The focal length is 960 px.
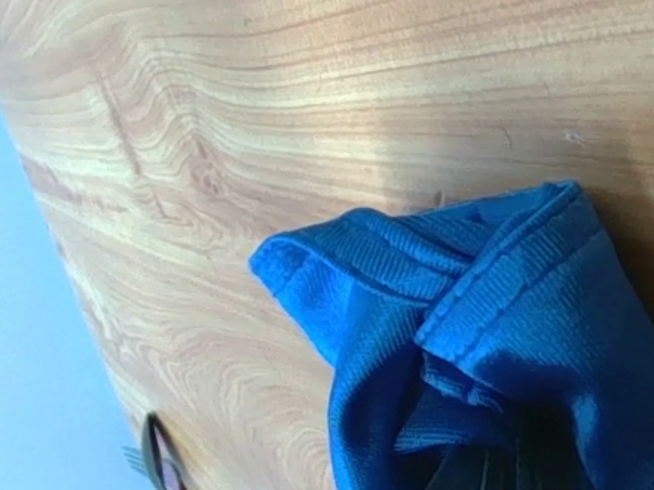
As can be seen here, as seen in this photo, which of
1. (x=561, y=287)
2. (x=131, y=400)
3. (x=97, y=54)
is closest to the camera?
(x=561, y=287)

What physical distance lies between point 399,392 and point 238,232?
160 mm

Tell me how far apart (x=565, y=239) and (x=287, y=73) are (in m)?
0.104

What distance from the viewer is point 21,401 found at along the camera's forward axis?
0.735m

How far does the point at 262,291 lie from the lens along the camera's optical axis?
27.9 cm

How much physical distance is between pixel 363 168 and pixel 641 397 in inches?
3.53

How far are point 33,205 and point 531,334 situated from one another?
0.647 m

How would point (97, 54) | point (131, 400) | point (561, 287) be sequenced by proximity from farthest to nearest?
point (131, 400) → point (97, 54) → point (561, 287)

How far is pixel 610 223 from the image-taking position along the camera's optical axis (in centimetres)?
12.1

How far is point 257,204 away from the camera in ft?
0.829

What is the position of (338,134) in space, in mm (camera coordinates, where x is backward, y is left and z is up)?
(-191, -3, 21)

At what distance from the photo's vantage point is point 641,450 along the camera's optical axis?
0.108m

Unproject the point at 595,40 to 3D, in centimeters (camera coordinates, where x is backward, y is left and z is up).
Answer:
(-11.2, -3.2, 2.4)

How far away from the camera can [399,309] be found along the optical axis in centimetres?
12.1

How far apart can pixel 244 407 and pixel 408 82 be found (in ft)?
0.720

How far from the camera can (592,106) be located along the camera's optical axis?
0.117 m

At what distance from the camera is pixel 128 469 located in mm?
768

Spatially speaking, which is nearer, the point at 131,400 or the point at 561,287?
the point at 561,287

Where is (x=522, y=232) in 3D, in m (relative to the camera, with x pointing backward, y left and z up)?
(-0.115, -0.024, 0.002)

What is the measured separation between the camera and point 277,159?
0.227 metres

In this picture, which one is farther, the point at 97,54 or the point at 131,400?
the point at 131,400

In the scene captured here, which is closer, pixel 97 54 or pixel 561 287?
pixel 561 287
